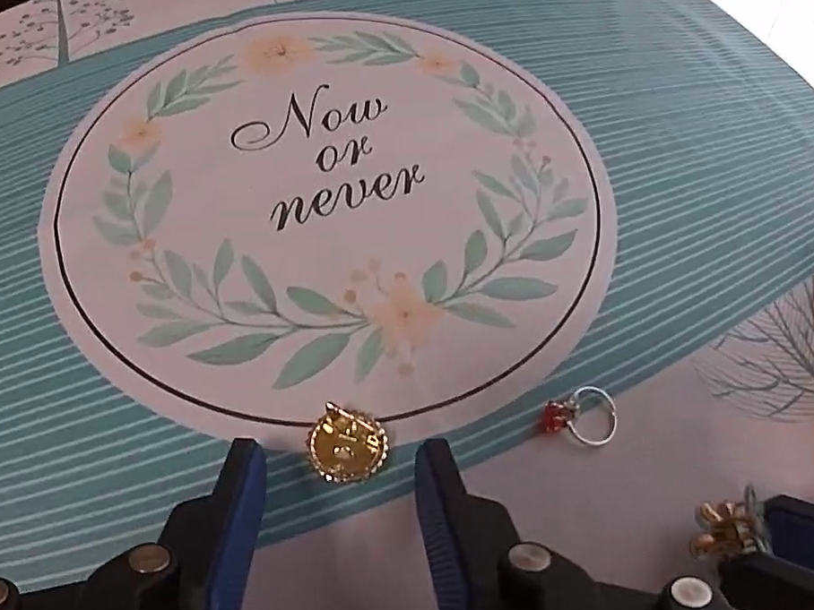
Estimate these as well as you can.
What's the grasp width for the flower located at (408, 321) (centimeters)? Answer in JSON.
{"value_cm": 1.7}

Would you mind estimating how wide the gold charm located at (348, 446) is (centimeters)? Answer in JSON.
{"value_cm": 1.9}

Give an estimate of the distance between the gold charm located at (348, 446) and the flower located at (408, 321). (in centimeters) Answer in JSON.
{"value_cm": 4.1}

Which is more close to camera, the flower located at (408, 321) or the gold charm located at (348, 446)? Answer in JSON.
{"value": "gold charm"}

